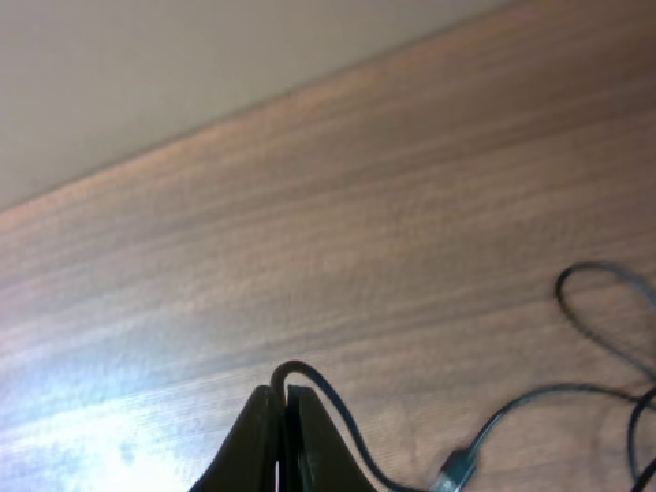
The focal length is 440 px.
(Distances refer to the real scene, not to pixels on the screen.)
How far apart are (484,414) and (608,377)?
0.075 meters

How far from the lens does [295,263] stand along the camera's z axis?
1.145 feet

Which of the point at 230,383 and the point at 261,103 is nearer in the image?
the point at 230,383

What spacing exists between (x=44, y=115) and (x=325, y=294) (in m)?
0.282

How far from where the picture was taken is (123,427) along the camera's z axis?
32.8 cm

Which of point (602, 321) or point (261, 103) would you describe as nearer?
point (602, 321)

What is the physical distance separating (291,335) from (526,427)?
16.0cm

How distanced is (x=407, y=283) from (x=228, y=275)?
0.142m

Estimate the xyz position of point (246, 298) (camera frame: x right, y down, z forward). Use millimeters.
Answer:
(-65, 42, 347)

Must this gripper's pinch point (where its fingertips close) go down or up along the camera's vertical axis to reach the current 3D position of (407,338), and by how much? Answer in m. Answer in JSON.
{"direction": "down", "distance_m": 0.029}

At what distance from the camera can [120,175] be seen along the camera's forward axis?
0.425 meters

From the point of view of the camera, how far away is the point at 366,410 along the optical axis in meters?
0.297

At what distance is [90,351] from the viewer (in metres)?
0.359

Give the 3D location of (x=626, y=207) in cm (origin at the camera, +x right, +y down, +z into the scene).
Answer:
(19.8, -2.6, 31.3)

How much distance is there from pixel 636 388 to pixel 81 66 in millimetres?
434

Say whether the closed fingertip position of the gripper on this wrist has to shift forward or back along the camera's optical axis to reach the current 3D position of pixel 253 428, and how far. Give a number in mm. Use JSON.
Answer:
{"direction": "back", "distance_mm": 23}

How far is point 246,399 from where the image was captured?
0.317 m

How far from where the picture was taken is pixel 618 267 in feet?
0.983

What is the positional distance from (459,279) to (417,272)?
2.9 cm

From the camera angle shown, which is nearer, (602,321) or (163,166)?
(602,321)

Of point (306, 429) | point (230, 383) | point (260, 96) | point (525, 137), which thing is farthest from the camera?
point (260, 96)

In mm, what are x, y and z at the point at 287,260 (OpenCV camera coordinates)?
(-33, 11, 351)

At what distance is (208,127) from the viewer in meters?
0.421

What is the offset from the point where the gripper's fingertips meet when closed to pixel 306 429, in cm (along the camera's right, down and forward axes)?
(0.6, -0.5, -2.3)

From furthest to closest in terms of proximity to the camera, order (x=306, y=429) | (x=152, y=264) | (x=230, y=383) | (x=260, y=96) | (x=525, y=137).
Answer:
(x=260, y=96) > (x=152, y=264) > (x=525, y=137) > (x=230, y=383) > (x=306, y=429)

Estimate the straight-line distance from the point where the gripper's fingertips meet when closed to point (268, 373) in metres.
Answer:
0.236

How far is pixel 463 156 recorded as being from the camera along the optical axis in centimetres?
35.2
